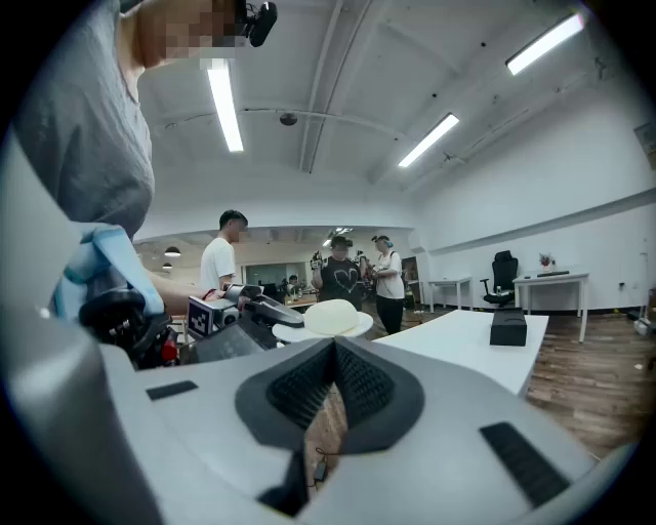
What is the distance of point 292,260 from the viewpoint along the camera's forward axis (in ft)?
16.804

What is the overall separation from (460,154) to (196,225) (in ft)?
17.036

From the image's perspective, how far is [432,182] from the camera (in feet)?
9.975

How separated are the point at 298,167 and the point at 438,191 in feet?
10.229

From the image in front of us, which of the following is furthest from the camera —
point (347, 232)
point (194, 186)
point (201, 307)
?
point (347, 232)

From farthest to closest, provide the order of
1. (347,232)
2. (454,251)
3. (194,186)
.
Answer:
(347,232), (454,251), (194,186)

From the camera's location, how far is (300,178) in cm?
287.7

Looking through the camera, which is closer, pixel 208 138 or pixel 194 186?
pixel 208 138

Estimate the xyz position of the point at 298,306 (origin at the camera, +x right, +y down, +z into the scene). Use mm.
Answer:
(-460, 629, 2123)

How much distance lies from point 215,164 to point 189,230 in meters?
1.403

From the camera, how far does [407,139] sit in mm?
2005

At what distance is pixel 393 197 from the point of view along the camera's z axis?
3.510m

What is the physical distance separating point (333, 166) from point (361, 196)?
0.878 m

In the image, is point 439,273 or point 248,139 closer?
point 248,139

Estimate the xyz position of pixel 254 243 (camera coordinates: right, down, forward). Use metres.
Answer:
(-2.512, -0.598, 4.763)

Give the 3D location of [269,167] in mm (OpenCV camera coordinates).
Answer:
(-1240, -1877, 2692)

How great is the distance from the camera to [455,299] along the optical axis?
2915mm

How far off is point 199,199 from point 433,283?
17.442ft

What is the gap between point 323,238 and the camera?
5.347m

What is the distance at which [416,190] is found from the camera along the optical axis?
11.522 ft

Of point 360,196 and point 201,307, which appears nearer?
point 201,307

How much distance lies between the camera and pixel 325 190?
3023mm

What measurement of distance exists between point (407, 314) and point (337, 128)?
3.929m
